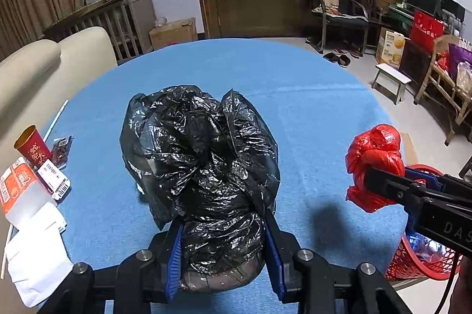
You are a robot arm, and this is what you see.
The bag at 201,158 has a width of 7.5 cm.
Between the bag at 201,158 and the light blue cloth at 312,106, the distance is 33.2 cm.
